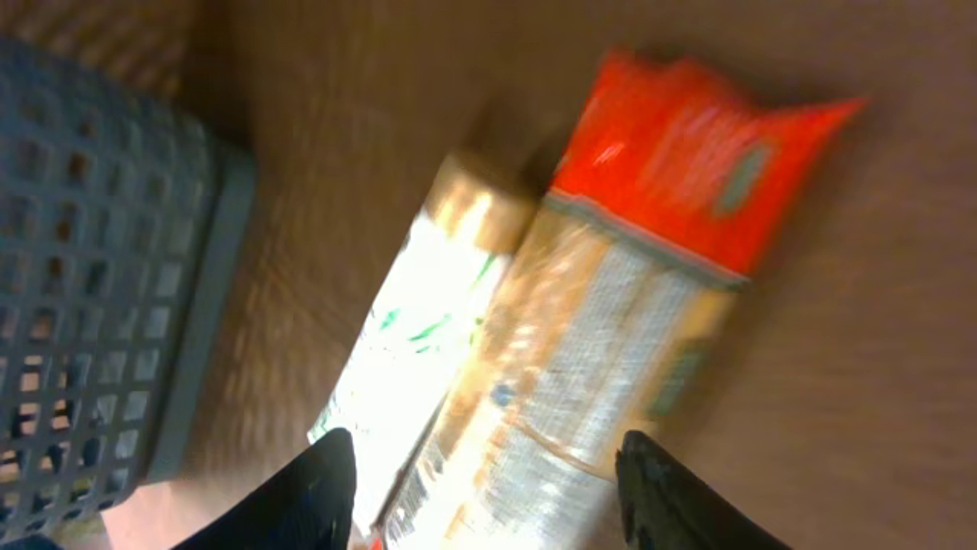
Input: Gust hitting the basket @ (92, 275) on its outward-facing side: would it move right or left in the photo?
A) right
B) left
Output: A
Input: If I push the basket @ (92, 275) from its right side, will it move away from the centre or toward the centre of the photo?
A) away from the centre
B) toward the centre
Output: A
